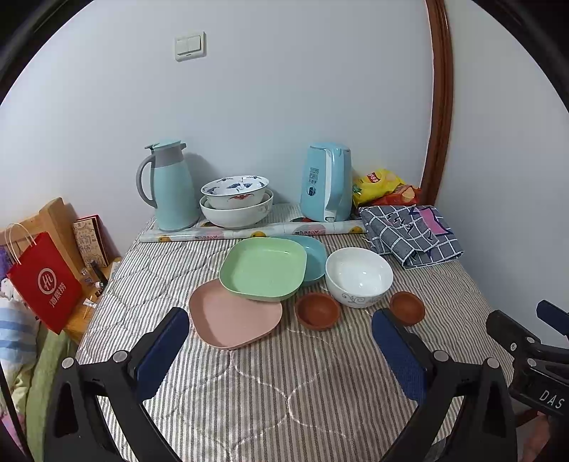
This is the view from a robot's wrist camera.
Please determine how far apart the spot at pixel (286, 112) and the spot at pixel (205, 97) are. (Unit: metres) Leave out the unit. 0.240
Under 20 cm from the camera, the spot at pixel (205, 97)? no
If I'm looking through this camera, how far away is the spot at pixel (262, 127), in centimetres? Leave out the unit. 55.8
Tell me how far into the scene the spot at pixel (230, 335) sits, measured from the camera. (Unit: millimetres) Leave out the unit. 318
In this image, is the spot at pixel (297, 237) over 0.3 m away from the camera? yes
